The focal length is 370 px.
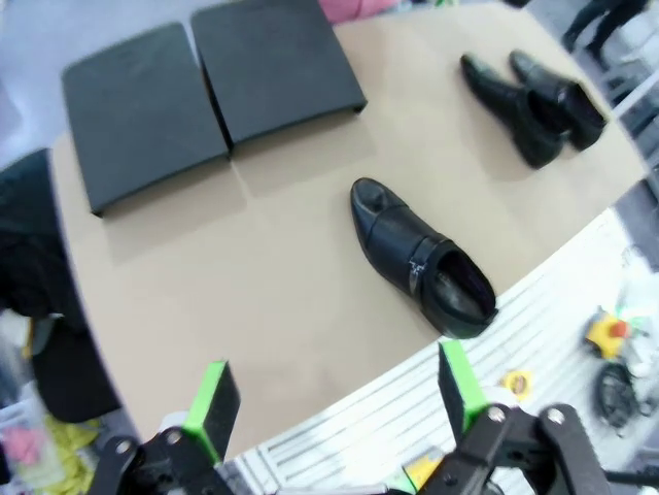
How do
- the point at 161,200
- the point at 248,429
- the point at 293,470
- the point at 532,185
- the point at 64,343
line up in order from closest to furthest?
the point at 248,429 → the point at 161,200 → the point at 293,470 → the point at 532,185 → the point at 64,343

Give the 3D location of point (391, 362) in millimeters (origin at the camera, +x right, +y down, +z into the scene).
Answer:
(84, 149, 494)

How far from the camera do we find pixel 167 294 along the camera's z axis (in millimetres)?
480

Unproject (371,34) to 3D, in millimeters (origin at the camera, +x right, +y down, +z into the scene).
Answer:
(82, -441, 662)

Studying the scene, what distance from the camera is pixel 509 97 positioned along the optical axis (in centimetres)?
57.5

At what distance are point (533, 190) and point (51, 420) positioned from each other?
1.641m

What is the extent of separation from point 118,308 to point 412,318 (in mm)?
416

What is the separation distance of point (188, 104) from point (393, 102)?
34.8 cm

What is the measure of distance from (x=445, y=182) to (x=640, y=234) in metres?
2.104

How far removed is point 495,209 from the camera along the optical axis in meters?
0.584

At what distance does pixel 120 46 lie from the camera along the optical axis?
1.466ft

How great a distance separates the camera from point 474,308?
1.502 ft

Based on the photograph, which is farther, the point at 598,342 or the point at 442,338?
the point at 598,342

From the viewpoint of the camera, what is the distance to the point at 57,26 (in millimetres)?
1656

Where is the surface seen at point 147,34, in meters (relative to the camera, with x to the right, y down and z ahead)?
(-0.281, -0.337, 0.458)

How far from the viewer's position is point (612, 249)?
2.505 ft

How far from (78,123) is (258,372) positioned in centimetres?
43.9

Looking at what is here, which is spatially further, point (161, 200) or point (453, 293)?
point (161, 200)

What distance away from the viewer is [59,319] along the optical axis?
89.4 centimetres

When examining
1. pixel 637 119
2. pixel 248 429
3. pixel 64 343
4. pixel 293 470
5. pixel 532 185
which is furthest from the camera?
pixel 637 119

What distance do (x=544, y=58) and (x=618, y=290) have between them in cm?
60.5

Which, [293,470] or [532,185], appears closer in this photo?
[293,470]

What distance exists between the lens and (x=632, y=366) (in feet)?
2.183
